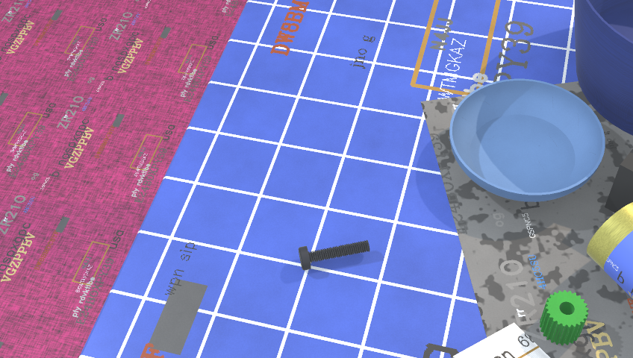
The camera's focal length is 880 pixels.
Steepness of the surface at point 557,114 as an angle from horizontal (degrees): 40 degrees
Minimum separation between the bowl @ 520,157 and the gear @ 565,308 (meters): 0.068 m
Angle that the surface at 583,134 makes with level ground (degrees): 44 degrees
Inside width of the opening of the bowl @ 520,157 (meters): 0.099 m
